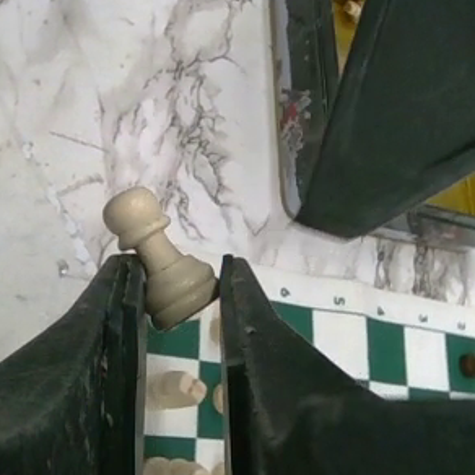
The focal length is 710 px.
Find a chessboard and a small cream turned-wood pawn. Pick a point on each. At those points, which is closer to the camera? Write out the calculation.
Chessboard: pixel (399, 339), depth ~ 43.2 cm
Small cream turned-wood pawn: pixel (183, 283), depth ~ 13.7 cm
Compare the depths: 13.7 < 43.2
Closer: small cream turned-wood pawn
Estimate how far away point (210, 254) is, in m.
0.38
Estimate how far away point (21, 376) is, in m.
0.08
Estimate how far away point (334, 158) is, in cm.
12.0
